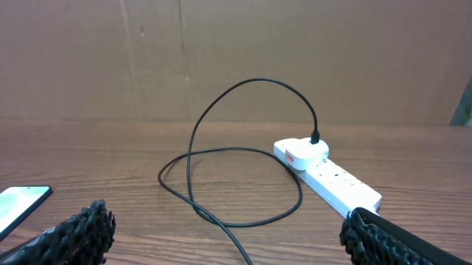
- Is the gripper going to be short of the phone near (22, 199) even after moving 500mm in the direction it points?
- No.
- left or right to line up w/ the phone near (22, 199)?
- Left.
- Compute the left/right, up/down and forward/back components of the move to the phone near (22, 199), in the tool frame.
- Left by 329mm, down by 177mm, forward by 217mm.
